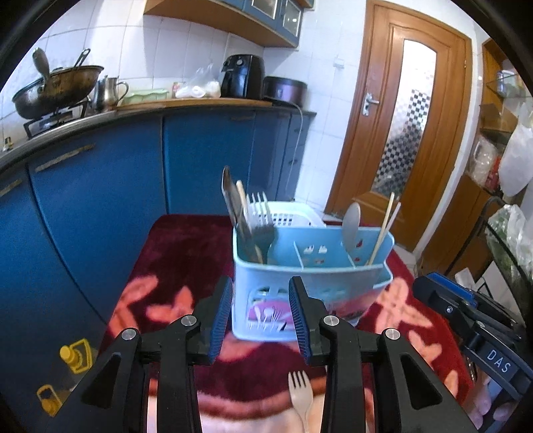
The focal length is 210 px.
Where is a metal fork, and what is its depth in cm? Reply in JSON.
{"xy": [262, 224], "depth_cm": 20.2}
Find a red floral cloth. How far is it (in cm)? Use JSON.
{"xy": [186, 254], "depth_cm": 35.1}
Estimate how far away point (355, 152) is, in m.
1.336
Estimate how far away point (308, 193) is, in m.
1.693
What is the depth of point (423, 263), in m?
1.181
